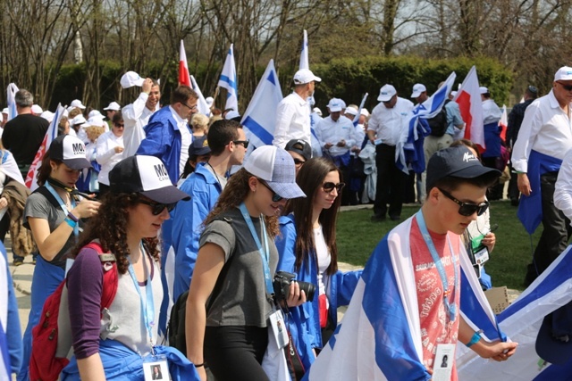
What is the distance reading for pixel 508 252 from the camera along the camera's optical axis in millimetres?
10805

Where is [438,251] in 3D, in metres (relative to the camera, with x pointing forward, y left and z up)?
(3.57, -0.60, -0.24)

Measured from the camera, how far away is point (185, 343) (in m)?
4.16

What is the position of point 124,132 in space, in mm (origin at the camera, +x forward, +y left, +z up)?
(10672, 1909, 687)

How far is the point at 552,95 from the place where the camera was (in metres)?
8.38

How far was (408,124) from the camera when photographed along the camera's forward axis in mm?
13992

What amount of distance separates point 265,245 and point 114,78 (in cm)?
3221

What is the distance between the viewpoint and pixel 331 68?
29172 mm

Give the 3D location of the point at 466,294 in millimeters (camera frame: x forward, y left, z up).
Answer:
(3846, -772, -446)

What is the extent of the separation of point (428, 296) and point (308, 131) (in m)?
7.23

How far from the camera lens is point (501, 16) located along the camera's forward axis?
2820 centimetres

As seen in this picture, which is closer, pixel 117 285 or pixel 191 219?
pixel 117 285

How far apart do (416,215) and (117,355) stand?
4.19 feet

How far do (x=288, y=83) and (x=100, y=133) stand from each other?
15052mm

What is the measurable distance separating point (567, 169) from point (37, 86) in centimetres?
2340

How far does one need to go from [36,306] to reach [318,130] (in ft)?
40.7

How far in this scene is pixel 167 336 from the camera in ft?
14.6

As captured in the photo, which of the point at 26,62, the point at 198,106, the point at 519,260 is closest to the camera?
the point at 519,260

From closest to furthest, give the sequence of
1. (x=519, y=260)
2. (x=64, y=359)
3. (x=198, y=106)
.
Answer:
1. (x=64, y=359)
2. (x=519, y=260)
3. (x=198, y=106)

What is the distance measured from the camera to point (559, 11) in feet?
87.4

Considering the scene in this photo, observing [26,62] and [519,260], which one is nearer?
[519,260]

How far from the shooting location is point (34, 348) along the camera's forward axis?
3.34 m

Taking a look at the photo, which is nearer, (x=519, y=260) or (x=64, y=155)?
(x=64, y=155)
